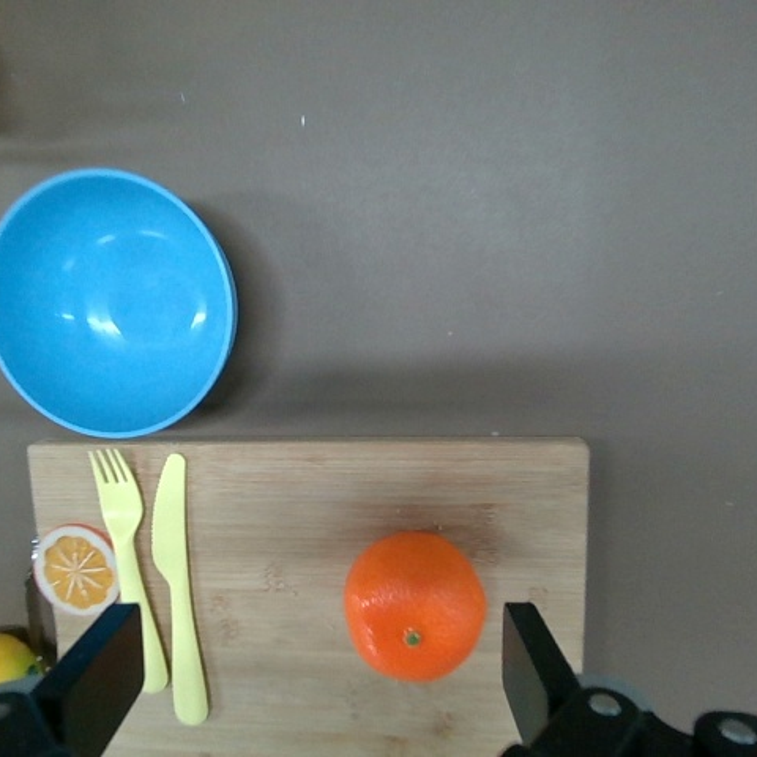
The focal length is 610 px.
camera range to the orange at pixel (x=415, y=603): 11.9 in
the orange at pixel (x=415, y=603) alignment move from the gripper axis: 1.4 in to the right, then 2.3 in down
